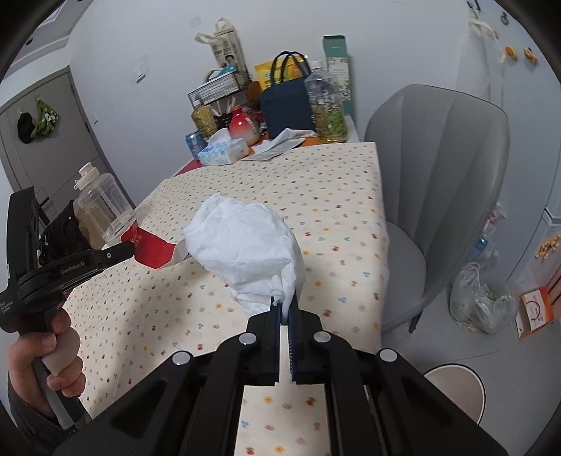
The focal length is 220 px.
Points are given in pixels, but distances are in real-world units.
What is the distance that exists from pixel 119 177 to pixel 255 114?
150.5cm

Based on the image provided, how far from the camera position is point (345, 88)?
667mm

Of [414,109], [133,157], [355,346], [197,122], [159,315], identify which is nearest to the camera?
[355,346]

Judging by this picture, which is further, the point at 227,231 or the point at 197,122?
the point at 197,122

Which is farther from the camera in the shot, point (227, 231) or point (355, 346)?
point (355, 346)

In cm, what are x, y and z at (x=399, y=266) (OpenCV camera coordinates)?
(33.6, 7.2, 54.0)

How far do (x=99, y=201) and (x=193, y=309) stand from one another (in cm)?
38.0

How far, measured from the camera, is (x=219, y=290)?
25.9cm

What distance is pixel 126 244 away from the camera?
0.195 meters

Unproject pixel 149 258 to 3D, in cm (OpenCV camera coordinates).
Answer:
(-15.2, 2.1, 21.6)

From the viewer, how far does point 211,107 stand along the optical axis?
77.6cm

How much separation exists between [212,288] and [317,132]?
48.7 cm

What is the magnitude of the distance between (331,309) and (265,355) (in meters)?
0.144

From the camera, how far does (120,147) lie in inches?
48.05

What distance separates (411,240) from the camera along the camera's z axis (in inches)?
23.30

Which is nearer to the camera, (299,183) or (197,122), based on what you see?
(299,183)

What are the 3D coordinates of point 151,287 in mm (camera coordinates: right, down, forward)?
(-208, 75, 298)

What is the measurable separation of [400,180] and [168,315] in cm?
67.6

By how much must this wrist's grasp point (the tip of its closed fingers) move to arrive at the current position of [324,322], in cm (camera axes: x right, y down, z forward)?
(4.1, 4.3, 6.6)

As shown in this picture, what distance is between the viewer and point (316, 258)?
0.257 meters

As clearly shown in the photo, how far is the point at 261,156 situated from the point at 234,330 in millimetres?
466

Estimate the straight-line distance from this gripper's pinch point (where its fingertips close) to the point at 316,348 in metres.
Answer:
0.057

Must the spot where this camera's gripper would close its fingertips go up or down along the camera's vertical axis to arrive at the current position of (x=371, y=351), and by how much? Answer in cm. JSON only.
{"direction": "down", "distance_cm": 6.6}

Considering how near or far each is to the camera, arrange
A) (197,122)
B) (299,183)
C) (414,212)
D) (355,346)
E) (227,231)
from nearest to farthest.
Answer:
(227,231)
(355,346)
(299,183)
(414,212)
(197,122)

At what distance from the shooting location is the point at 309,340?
79 millimetres

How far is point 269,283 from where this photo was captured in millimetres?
114

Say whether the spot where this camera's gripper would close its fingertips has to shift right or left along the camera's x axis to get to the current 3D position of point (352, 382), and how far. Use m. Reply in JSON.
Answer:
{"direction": "right", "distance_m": 0.021}
